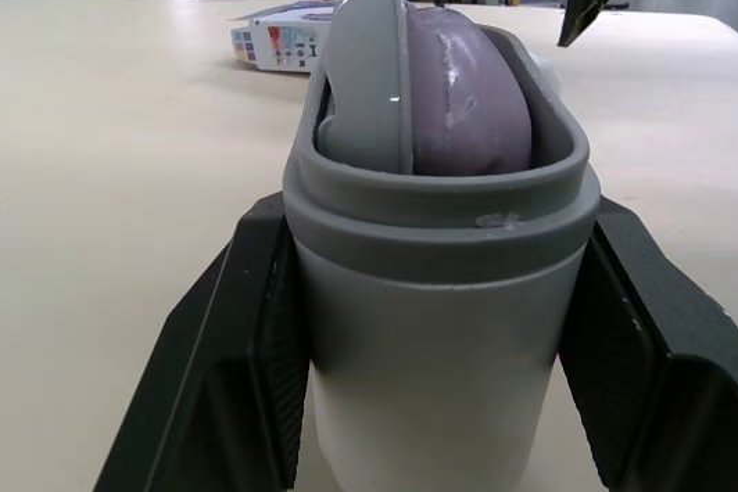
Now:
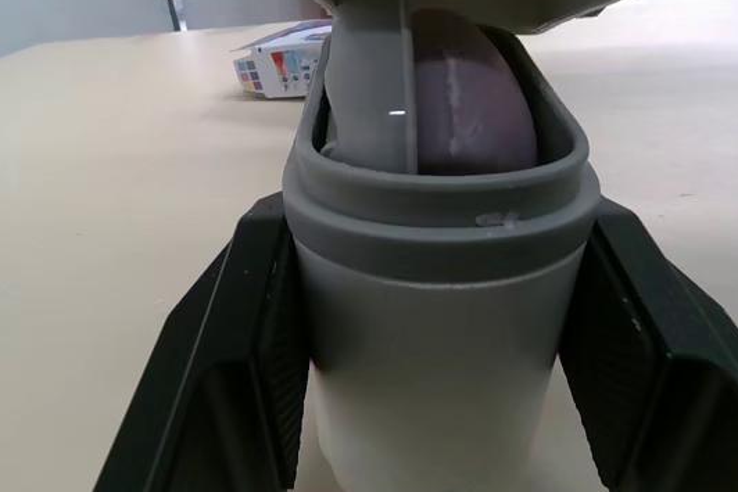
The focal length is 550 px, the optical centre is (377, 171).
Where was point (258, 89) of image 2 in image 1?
[252, 60]
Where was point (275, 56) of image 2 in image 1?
[271, 30]
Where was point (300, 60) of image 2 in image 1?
[295, 37]
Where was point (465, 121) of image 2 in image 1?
moved
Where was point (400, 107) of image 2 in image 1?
moved
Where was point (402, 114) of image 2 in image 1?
moved
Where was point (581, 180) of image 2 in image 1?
on the gripper
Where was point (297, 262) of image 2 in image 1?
on the gripper
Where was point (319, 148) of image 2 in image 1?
on the gripper
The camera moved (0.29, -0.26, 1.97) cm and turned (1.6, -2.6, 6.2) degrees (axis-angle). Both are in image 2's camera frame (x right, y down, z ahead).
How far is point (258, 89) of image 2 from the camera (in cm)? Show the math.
Same point in image 1: (252, 60)
Lens distortion: small
Corrected for the turn = (252, 60) rotated by (-1.6, 2.6, -6.2) degrees = (268, 89)
Parallax in x = 268 - 258 = 10 px
Pixels from centre = 268 - 377 = -109 px
Depth = (focal length * move right - pixels from centre * move ahead) / parallax = (550 * 0.29 - (-109) * 1.97) / 10 = (159.5 - (-214.73)) / 10 = 374.23 / 10 = 37.4 cm
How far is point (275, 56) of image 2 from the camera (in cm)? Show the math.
Same point in image 1: (271, 30)
Lens distortion: small
Corrected for the turn = (271, 30) rotated by (-1.6, 2.6, -6.2) degrees = (284, 58)
Parallax in x = 284 - 275 = 9 px, too small to triangulate
Depth by eye ≈ 35.5 cm
